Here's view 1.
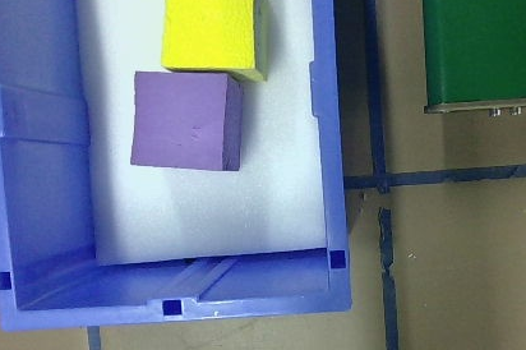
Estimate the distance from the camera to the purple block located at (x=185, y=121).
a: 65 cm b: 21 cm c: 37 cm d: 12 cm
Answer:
c
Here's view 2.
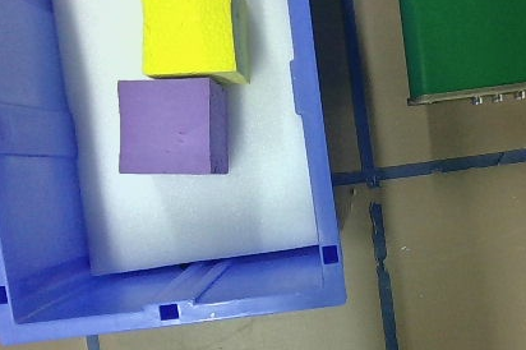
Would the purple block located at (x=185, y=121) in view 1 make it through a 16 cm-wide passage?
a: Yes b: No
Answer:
a
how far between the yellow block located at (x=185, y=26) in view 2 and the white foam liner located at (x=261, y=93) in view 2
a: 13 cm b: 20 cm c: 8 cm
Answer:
c
